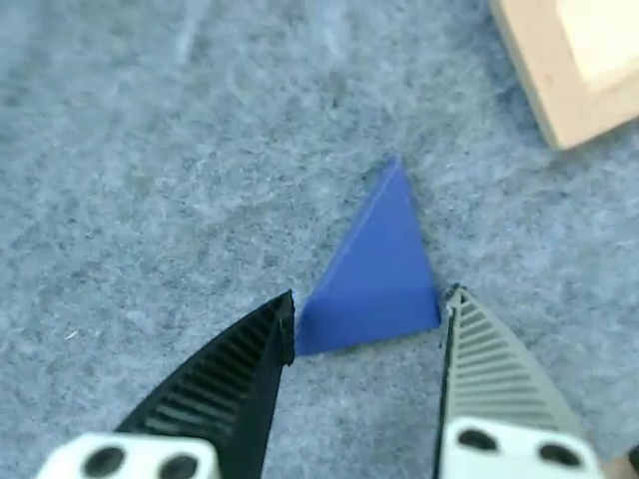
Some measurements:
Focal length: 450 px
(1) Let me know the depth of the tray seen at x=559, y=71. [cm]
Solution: 9.6
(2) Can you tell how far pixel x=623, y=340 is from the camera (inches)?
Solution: 5.0
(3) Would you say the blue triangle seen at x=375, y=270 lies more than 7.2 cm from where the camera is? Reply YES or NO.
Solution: YES.
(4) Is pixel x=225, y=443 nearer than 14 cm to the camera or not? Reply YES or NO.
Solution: YES.
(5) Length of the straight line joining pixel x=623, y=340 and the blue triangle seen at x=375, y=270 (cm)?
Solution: 7.3
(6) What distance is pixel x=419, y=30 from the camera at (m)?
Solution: 0.104
